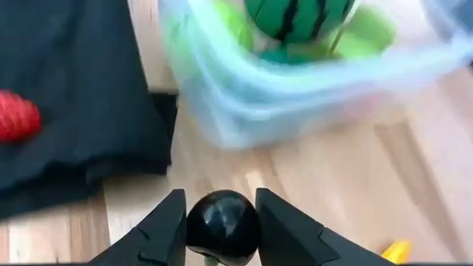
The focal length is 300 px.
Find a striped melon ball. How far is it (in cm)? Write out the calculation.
Location: (300, 9)
Opposite edges: (250, 15), (347, 15)
Size in the image = 347 − 250 = 97 px
Physical size ≈ 4.9 cm
Depth = focal length × physical size / size in the image = 300 × 4.9 / 97 = 15.2 cm
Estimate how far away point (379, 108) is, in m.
0.22
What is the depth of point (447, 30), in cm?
27.4
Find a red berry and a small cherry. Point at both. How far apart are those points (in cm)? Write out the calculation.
Red berry: pixel (7, 114), depth ≈ 14.1 cm
Small cherry: pixel (221, 226), depth ≈ 9.0 cm
Gap across the image ≈ 10.6 cm
Depth gap = 14.1 − 9.0 = 5.1 cm
Total distance = √(gap across the image² + depth gap²) = √(10.6² + 5.1²) = 11.8 cm
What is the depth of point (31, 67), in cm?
16.8
